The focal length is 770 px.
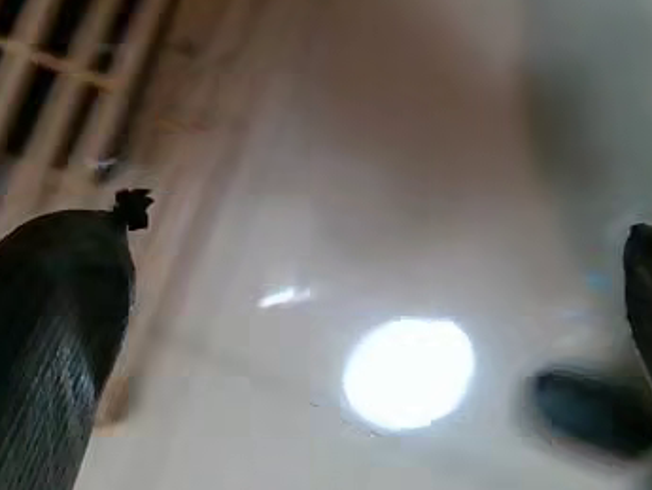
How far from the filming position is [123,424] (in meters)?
0.737

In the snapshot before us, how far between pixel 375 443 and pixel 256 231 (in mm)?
219

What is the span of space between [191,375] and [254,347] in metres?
0.065

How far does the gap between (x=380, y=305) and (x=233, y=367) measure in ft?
0.485

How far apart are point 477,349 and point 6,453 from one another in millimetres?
659

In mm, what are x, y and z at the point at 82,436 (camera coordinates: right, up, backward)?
(-27, -21, -87)

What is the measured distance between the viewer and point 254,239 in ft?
2.348

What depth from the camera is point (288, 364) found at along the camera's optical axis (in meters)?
0.717

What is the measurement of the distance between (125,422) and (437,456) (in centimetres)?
29.0

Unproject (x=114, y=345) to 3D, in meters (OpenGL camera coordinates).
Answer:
(-0.026, -0.012, -0.095)

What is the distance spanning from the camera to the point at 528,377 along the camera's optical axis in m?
0.693

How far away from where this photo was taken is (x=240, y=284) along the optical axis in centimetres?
71.8

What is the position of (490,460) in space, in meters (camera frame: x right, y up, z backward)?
(0.144, -0.188, -0.695)

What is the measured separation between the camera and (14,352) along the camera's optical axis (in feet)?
0.223

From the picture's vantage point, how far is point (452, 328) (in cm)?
70.6

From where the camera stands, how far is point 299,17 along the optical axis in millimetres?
706

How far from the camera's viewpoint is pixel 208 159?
2.341 feet

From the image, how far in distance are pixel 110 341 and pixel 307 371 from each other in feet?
2.070
